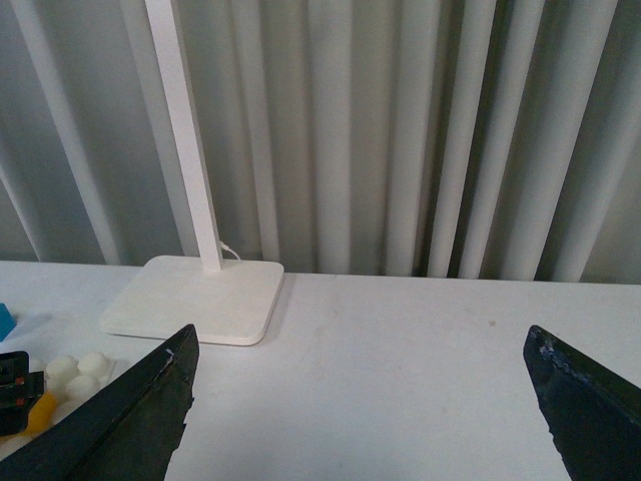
Next: the spot at pixel [523, 110] or the spot at pixel [6, 218], which is closer to the camera? Answer: spot at pixel [523, 110]
Depth reading at the spot at pixel [333, 300], in mm? Leave out the unit. Answer: 540
Less than 900 millimetres from the camera: is that where the white desk lamp @ [195, 302] is? Return a boolean. Answer: True
Need to know the nearer one: the spot at pixel [190, 235] or the spot at pixel [328, 454]. Answer: spot at pixel [328, 454]
please estimate depth for the spot at pixel [489, 178]
Measure in mm. Leave out the unit. Answer: 511
the depth at the spot at pixel [302, 144], in mm? Leave out the unit. Answer: 563
